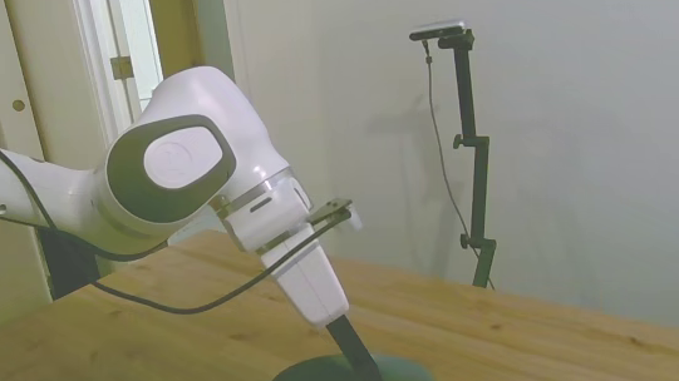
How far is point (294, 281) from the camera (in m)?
0.39
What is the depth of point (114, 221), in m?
0.41
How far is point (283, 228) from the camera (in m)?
0.41
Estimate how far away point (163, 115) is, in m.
0.43
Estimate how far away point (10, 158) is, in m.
0.45
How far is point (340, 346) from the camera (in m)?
0.45
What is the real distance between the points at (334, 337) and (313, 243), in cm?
10.9
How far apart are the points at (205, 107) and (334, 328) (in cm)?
23.4
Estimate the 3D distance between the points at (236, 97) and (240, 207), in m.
0.10
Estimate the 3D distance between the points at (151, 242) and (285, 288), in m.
0.14
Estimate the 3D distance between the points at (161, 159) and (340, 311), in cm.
20.9
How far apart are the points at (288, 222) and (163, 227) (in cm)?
10.2
